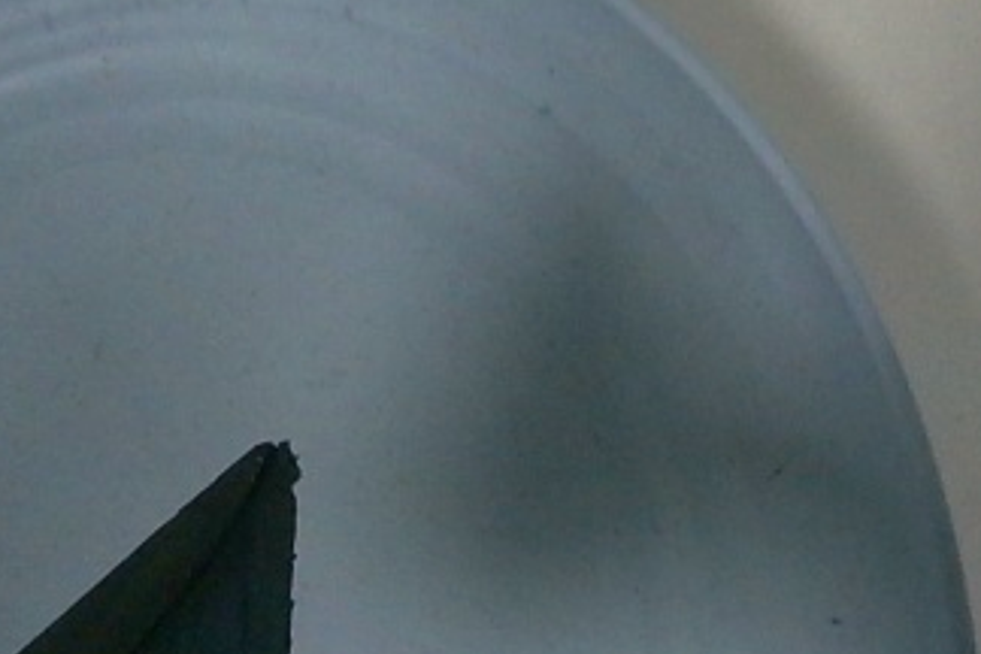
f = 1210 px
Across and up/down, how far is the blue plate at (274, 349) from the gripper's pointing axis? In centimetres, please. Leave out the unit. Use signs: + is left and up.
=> [5.8, -3.2]
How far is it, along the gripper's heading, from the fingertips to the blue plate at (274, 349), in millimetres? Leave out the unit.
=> 55
